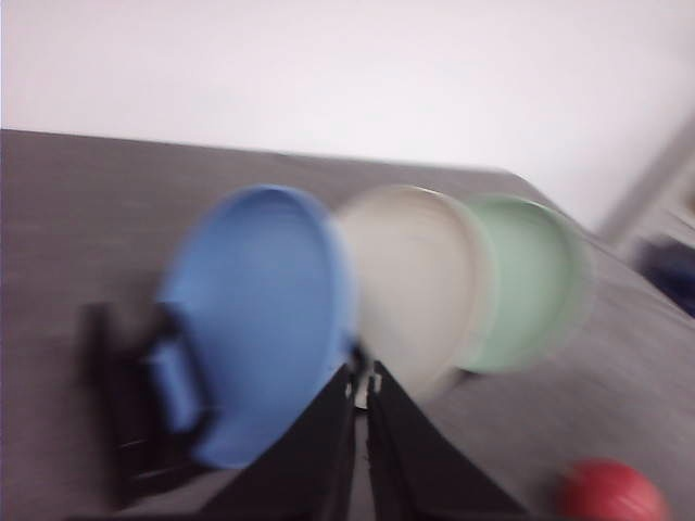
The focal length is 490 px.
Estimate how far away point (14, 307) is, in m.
0.42
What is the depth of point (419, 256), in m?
0.46
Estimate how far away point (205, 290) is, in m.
0.42
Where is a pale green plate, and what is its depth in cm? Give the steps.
Location: (536, 249)
Edges: (520, 366), (528, 201)
Size in pixels = sqrt((528 - 520)^2 + (366 - 201)^2) = 165 px
True size ≈ 18.0 cm
Distance from the camera = focal length * true size / size in pixels = 490 * 18.0 / 165 = 53.5 cm
